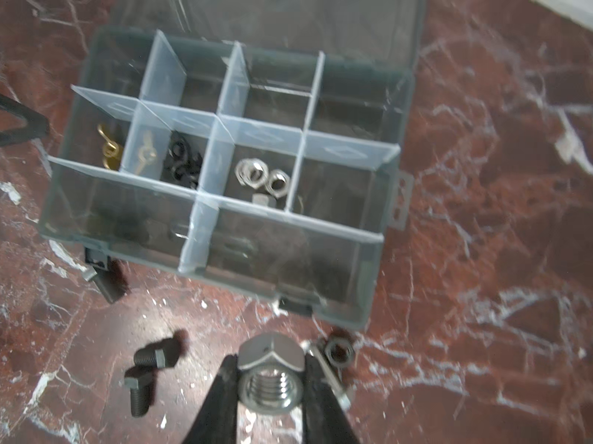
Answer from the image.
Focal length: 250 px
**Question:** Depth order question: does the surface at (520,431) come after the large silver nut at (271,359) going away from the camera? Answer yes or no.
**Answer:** Yes

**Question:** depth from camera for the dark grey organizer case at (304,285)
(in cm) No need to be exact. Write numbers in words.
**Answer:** Twenty-four centimetres

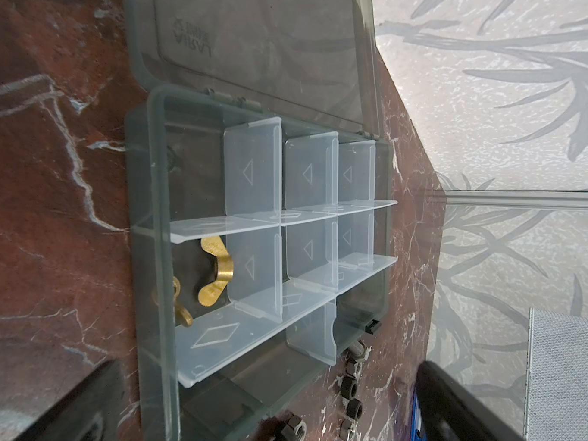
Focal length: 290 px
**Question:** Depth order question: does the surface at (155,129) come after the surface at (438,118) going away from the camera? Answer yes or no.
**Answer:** No

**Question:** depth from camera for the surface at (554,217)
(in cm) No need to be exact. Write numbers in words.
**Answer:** Seventy-seven centimetres

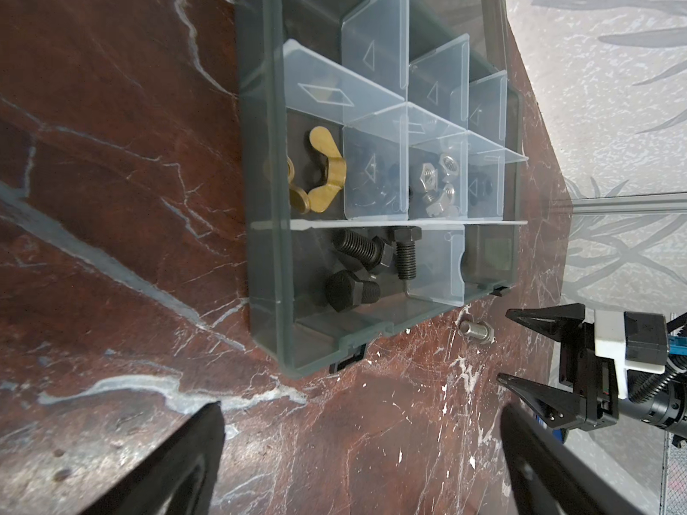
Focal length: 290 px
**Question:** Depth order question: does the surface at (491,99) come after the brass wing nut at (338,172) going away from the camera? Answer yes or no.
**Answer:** Yes

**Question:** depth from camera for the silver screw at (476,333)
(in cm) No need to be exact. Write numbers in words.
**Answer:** Thirty-four centimetres

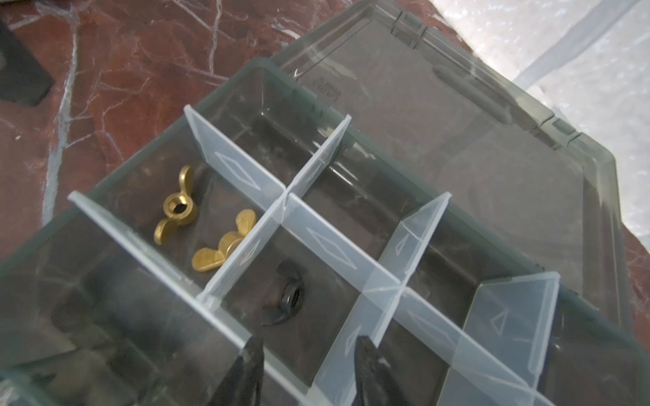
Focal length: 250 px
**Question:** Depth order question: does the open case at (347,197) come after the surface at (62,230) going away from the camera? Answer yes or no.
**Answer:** Yes

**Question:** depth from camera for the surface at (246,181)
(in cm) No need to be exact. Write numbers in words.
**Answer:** Sixteen centimetres

